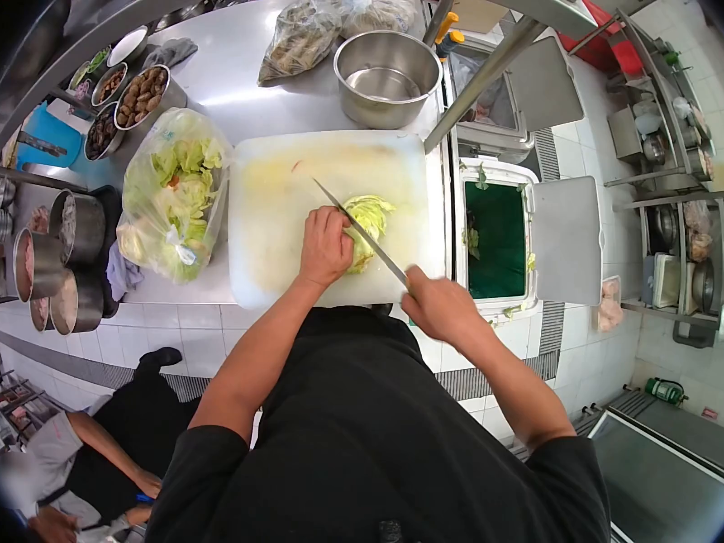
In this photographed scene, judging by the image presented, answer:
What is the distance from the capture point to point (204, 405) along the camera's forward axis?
271mm

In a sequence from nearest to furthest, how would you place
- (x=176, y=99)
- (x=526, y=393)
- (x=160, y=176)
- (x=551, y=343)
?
(x=526, y=393) → (x=160, y=176) → (x=176, y=99) → (x=551, y=343)

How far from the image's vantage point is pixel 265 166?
0.503m

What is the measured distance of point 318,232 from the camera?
44.1cm

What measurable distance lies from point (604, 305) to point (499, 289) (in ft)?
4.338

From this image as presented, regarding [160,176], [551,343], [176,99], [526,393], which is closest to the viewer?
[526,393]

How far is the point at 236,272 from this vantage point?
51.1 centimetres

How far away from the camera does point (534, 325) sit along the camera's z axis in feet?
4.902

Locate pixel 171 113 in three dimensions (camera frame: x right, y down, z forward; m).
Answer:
(-0.394, -0.327, 0.403)

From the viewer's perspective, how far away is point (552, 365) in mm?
1503

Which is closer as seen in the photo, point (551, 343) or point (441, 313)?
point (441, 313)

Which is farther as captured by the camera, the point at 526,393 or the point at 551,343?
the point at 551,343

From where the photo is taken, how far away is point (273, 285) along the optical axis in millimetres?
518

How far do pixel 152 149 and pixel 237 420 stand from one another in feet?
1.461

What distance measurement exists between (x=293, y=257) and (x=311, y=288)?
9.6 cm

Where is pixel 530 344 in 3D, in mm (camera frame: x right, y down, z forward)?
(1065, 457, 1491)

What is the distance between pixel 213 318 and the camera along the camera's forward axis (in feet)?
4.585

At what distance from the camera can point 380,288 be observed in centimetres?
56.1

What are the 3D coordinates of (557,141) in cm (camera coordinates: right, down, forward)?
(137.1, -94.6, 145.8)

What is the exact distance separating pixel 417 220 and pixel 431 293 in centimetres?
20.9

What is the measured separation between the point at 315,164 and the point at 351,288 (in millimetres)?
253

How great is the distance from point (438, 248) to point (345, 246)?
0.204 m
